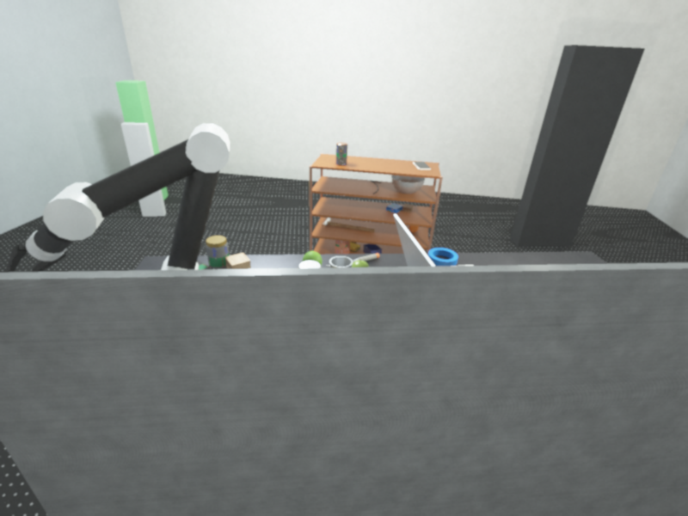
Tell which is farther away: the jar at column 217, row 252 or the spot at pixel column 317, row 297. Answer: jar at column 217, row 252
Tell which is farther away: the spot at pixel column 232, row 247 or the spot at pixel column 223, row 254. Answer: spot at pixel column 232, row 247
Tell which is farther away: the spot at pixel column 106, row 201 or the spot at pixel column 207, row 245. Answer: spot at pixel column 207, row 245
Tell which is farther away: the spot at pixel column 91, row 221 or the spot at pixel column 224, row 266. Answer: spot at pixel column 224, row 266
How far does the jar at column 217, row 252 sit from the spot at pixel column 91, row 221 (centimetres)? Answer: 48.2
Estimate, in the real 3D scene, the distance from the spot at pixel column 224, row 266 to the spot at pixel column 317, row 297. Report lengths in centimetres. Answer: 70.6
